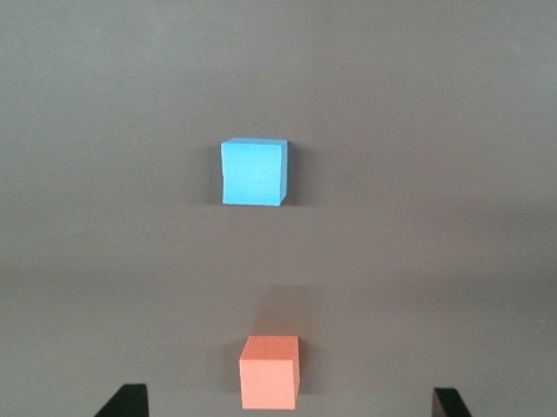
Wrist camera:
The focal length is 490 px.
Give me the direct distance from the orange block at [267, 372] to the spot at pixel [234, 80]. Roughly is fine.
13 inches
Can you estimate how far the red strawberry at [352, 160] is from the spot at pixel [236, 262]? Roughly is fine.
red strawberry not found
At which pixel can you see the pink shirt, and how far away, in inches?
can't see any pink shirt
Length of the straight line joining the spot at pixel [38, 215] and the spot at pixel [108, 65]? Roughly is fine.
8 inches
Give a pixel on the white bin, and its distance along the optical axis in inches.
white bin not found
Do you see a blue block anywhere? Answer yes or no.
yes
